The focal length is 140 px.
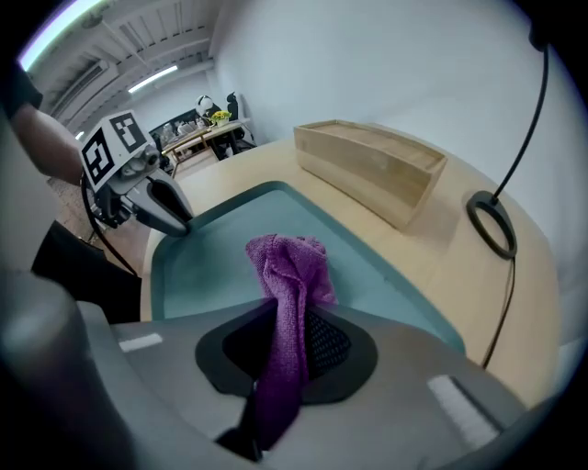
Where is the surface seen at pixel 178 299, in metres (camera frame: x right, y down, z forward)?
(-0.137, 0.084, 0.128)

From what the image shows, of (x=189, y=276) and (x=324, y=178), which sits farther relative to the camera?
(x=324, y=178)

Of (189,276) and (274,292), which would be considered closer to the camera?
(274,292)

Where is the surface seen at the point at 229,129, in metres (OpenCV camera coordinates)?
(-0.555, -0.870, 0.995)

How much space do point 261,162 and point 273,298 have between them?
336 millimetres

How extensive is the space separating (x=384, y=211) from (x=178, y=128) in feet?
8.677

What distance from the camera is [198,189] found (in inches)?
11.37

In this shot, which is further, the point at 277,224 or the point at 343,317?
the point at 277,224

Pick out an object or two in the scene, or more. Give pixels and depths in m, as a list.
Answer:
- tray (212, 262): 0.158 m
- cloth (286, 265): 0.102 m

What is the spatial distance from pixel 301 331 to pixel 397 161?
0.173m

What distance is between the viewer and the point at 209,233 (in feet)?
0.615

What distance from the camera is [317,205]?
8.06 inches

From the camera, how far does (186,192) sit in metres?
0.291

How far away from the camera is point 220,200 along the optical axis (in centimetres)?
25.1

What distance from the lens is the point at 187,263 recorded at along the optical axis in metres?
0.157

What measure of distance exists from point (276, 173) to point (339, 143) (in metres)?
0.159

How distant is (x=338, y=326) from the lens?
0.199 ft

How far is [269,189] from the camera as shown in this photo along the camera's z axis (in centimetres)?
23.8
